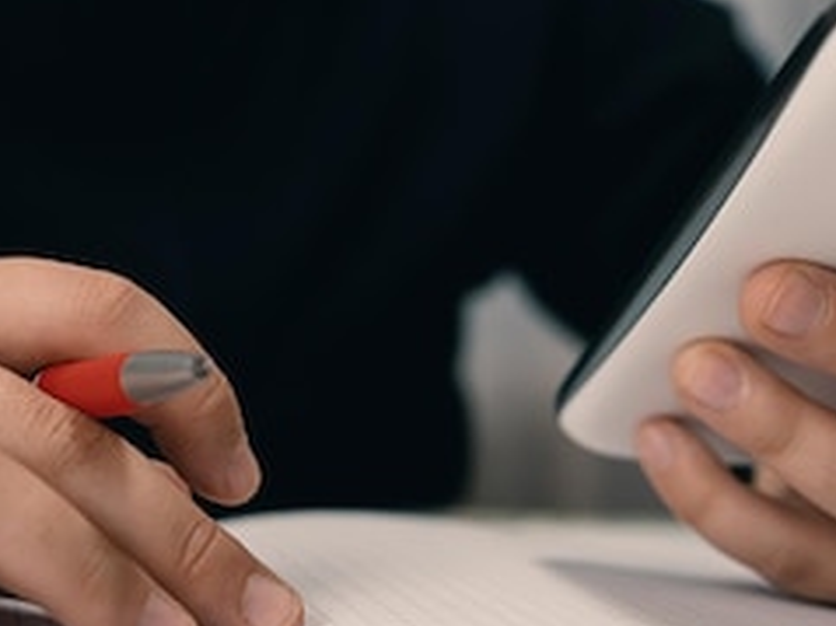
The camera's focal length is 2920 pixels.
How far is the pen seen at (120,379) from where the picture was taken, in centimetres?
51.4cm
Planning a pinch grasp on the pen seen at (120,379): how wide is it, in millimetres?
11mm
